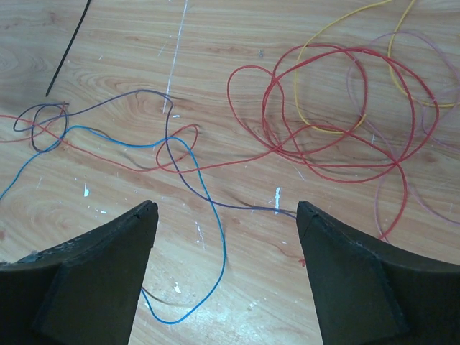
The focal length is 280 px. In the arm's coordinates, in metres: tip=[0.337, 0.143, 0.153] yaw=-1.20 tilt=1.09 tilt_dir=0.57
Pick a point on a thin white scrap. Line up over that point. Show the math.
Thin white scrap: at (278, 188)
Going straight down, the gripper lands at: (272, 215)
Error right in the image ≈ 0.007 m
Error up in the image ≈ 0.026 m
Image right, in the arm's axes = (cos(yaw), sin(yaw)) = (cos(-1.20), sin(-1.20)) = (0.362, -0.932)
Image up, in the arm's axes = (-sin(yaw), cos(yaw)) = (0.932, 0.362)
Move = error right × image right + error up × image up = 0.007 × (0.362, -0.932) + 0.026 × (0.932, 0.362) = (0.027, 0.003) m
Target = tip + move = (0.337, 0.143) + (0.027, 0.003) = (0.364, 0.146) m
Length of the move = √(0.027² + 0.003²) = 0.027 m
Lined up before the move (within 0.02 m)? 0.027 ≥ 0.02, so no
